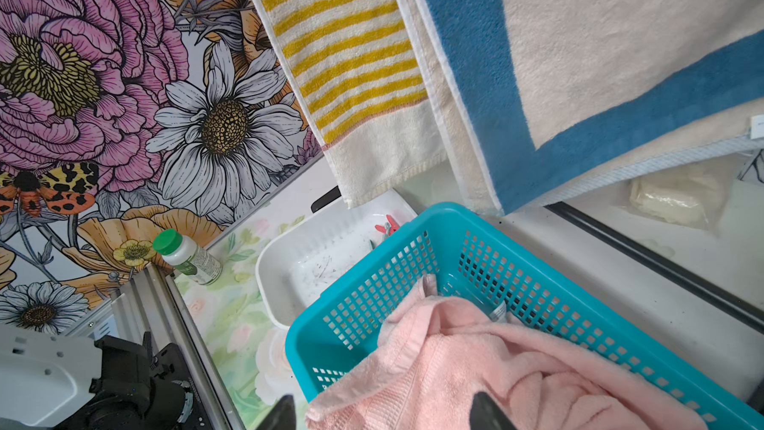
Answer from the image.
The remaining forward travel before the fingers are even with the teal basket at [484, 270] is 24.9 centimeters.
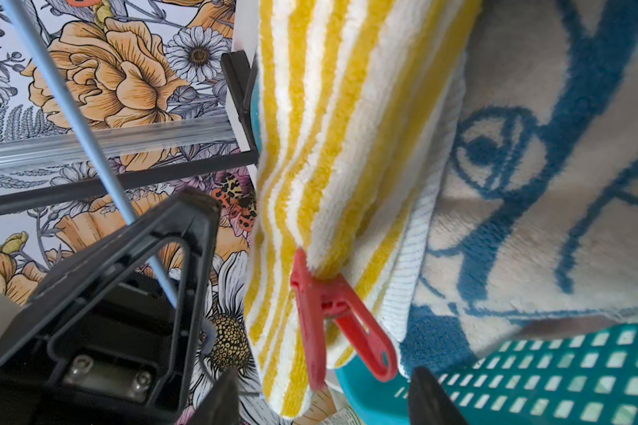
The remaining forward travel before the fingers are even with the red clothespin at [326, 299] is 3.3 centimeters.
